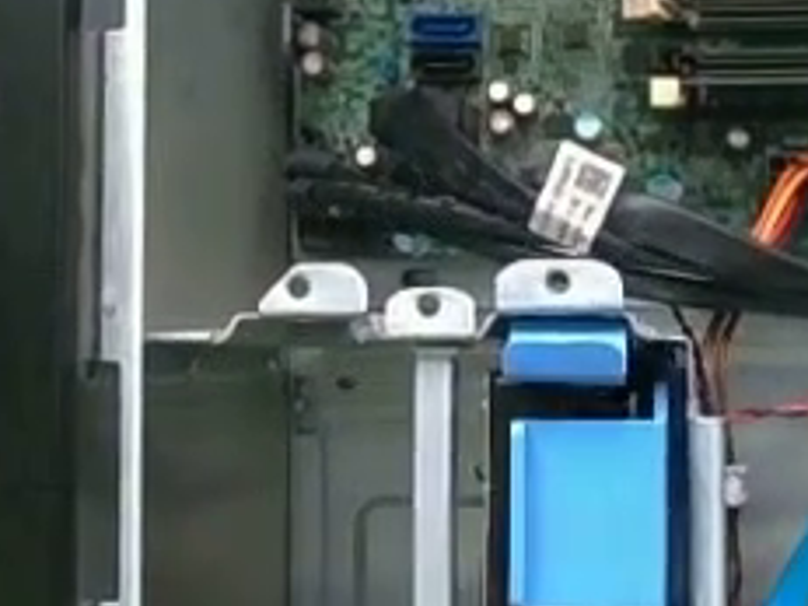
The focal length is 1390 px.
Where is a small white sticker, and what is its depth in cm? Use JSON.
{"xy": [585, 180], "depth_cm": 25.8}
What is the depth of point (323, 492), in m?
0.348
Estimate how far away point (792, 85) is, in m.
0.311
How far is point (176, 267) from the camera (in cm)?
21.5
